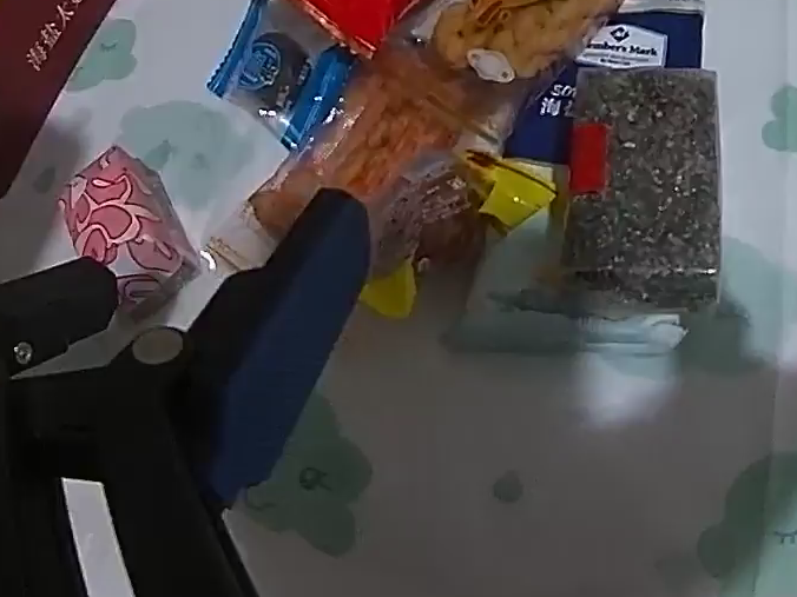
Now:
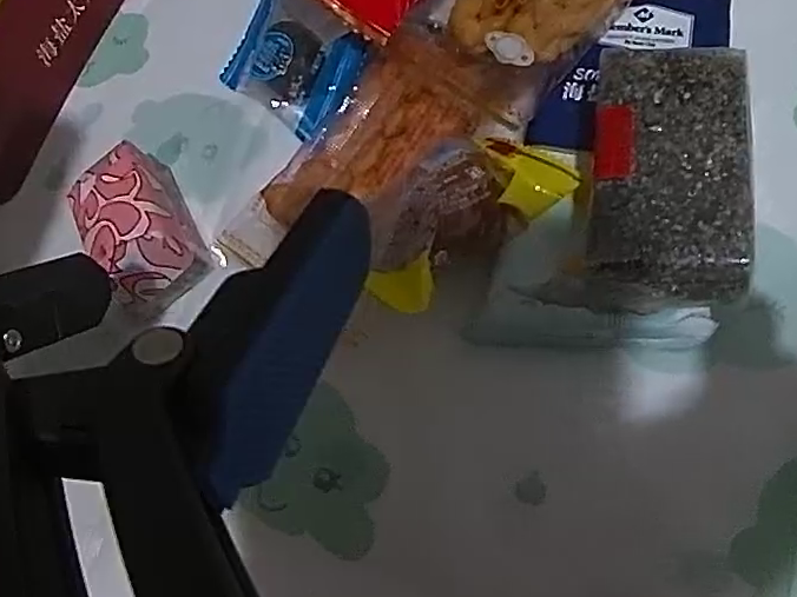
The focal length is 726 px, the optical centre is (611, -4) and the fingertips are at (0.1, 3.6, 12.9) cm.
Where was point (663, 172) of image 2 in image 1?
[635, 187]
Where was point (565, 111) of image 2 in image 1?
[542, 126]
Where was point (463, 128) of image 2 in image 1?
[445, 141]
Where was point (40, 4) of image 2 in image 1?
[30, 9]
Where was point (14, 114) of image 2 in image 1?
[3, 117]
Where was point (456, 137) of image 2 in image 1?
[438, 149]
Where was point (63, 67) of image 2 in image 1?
[51, 71]
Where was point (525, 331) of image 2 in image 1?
[502, 336]
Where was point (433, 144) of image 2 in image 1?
[416, 156]
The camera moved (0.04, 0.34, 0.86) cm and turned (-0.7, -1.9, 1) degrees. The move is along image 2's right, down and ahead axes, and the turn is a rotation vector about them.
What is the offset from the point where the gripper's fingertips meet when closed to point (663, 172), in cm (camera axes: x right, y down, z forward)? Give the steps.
Same point in image 1: (635, 187)
Lens distortion: small
Corrected for the turn = (635, 187) rotated by (0.7, 1.9, -1) degrees = (662, 177)
Shift in y = 177 − 172 = 5 px, too small to triangulate
Depth ≈ 15.6 cm
Right of the camera = (x − centre x) × depth / focal length = (663 − 611) × 15.6 / 726 = 1.1 cm
Down from the camera = (y − centre y) × depth / focal length = (172 − (-4)) × 15.6 / 726 = 3.8 cm
Offset = (right, down, depth) − fingertips = (1.1, 3.8, 15.6) − (0.1, 3.6, 12.9) = (1.0, 0.2, 2.7) cm
Would the fingertips close on that exact spot? no
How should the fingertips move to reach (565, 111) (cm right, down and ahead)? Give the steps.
Same point in image 1: (542, 126)
Lens distortion: small
Corrected for the turn = (542, 126) rotated by (0.7, 1.9, -1) degrees = (569, 118)
Shift in y = 118 − 111 = 7 px, too small to triangulate
Depth ≈ 19.9 cm
Right of the camera = (x − centre x) × depth / focal length = (565 − 611) × 19.9 / 726 = -1.3 cm
Down from the camera = (y − centre y) × depth / focal length = (111 − (-4)) × 19.9 / 726 = 3.2 cm
Offset = (right, down, depth) − fingertips = (-1.3, 3.2, 19.9) − (0.1, 3.6, 12.9) = (-1.4, -0.4, 7.0) cm
Would the fingertips close on that exact spot? no
